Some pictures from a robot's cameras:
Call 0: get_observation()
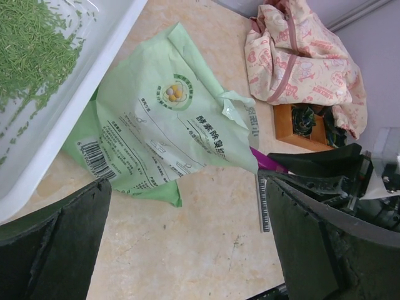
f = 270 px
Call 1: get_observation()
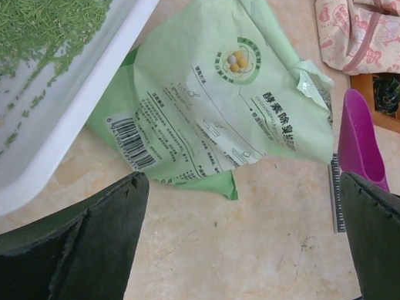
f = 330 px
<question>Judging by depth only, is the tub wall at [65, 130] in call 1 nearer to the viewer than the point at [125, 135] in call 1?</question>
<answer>yes</answer>
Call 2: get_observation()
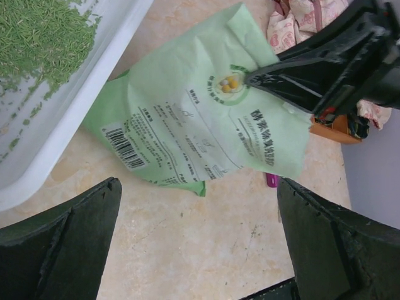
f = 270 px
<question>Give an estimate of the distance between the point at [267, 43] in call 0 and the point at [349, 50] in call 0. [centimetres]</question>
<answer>37.2 centimeters</answer>
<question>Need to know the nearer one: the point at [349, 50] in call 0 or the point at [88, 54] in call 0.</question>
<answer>the point at [88, 54] in call 0</answer>
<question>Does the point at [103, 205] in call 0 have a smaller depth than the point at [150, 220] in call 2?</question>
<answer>yes</answer>
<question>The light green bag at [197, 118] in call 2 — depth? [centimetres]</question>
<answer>29.9 centimeters</answer>
